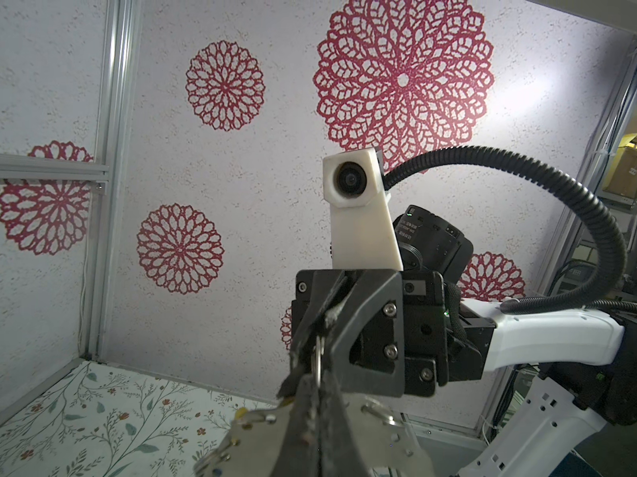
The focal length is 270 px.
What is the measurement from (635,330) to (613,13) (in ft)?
2.07

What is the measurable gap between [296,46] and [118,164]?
0.46m

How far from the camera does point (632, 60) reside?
55.3 centimetres

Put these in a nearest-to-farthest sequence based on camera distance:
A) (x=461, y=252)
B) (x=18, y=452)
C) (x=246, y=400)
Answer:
(x=461, y=252)
(x=18, y=452)
(x=246, y=400)

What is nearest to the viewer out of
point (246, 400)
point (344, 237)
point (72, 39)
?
point (344, 237)

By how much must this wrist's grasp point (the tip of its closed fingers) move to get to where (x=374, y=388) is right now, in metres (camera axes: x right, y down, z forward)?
(0.029, 0.020, 0.039)

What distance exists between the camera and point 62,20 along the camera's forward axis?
0.44 metres

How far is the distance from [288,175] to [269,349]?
16.18 inches

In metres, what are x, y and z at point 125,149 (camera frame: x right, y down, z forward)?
(-0.430, -0.186, 0.594)

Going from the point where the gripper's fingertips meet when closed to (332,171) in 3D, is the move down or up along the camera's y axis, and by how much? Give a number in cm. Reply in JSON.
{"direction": "up", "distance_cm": 9.0}

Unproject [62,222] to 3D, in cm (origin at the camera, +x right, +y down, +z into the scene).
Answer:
(-51.1, -3.1, 53.3)

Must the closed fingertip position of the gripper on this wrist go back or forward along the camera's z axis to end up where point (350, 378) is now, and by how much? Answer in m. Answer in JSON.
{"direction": "forward", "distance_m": 0.022}

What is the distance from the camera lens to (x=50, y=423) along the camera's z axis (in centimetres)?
47.0

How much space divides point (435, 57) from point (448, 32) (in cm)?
5.1

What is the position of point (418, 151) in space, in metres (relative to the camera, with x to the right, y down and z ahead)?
(0.221, -0.183, 0.596)

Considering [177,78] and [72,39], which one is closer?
[72,39]

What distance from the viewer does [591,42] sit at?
55.8 cm

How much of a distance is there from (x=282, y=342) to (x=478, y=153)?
637 millimetres

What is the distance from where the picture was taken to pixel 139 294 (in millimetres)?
660

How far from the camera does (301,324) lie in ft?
0.40

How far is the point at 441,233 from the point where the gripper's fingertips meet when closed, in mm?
181

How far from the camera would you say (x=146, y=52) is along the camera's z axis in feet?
1.84

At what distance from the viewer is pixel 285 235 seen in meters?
0.63

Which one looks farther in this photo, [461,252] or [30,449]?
[30,449]

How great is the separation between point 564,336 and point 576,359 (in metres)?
0.04

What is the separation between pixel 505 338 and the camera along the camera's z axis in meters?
0.27

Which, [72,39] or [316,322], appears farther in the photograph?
[72,39]
